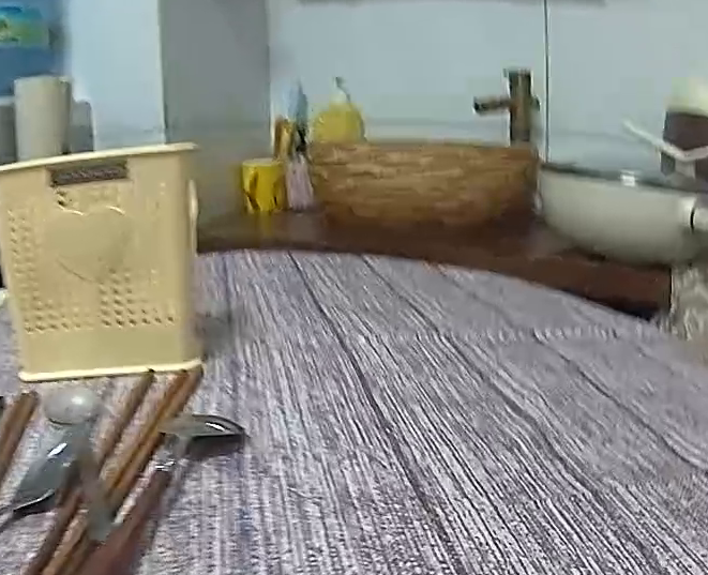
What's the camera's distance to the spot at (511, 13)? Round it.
1.22m.
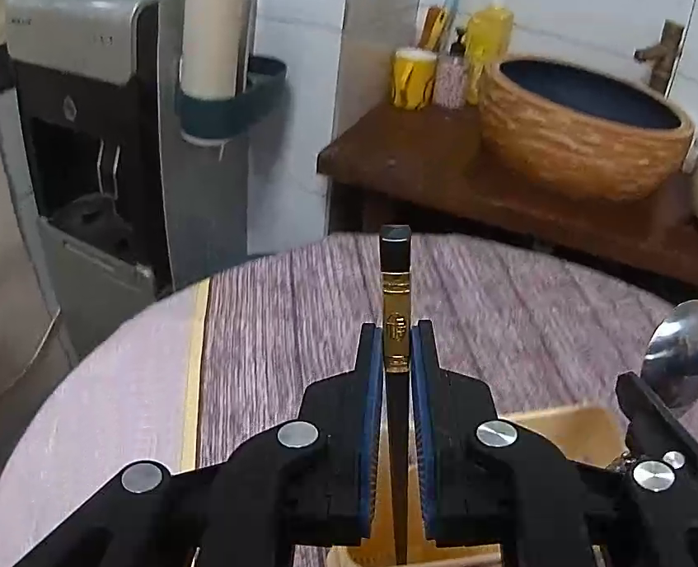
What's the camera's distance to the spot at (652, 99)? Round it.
0.77m.
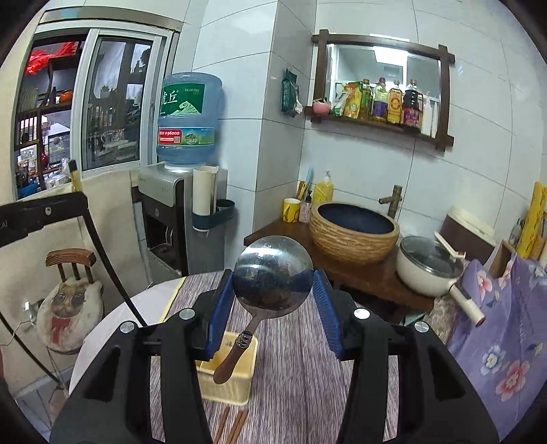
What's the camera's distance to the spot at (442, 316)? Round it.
0.50m.
